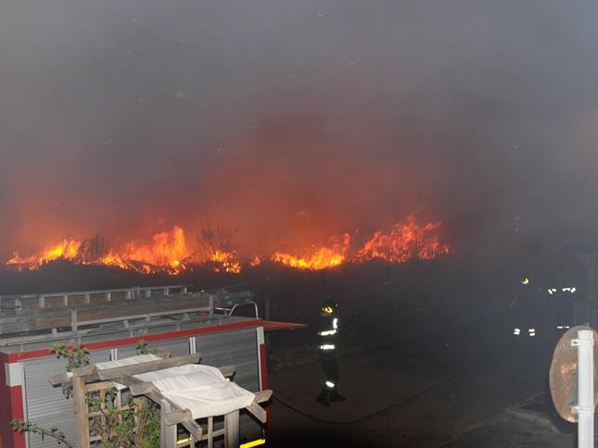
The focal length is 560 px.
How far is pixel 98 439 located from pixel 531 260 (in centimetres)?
2459

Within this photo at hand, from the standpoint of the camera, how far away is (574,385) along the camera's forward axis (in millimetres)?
3242

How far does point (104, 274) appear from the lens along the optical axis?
2130cm

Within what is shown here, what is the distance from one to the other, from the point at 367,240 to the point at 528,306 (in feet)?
30.7

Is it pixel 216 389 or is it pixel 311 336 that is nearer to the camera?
pixel 216 389

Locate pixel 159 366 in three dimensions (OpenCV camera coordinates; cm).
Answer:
(-135, 138, 544)

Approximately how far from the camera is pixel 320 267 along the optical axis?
2323cm

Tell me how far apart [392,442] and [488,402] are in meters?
3.09

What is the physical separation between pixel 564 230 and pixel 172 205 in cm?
1798

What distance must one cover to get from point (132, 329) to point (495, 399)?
780 cm

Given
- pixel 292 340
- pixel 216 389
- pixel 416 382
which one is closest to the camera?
pixel 216 389

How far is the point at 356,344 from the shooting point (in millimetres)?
16290

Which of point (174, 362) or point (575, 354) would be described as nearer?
point (575, 354)

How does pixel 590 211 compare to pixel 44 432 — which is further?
pixel 590 211

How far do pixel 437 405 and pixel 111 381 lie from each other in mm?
7484

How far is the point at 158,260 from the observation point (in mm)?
22712

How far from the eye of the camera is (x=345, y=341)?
16111 mm

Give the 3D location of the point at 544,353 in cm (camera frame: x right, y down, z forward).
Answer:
(695, 366, 1565)

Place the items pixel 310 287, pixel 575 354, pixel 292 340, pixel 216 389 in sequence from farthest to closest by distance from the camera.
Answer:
pixel 310 287
pixel 292 340
pixel 216 389
pixel 575 354

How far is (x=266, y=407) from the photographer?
7963 millimetres

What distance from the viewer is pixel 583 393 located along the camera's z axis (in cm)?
291

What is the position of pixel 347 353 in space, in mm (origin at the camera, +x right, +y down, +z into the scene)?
(1371, 3665, 15813)

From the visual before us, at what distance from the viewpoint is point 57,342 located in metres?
6.22
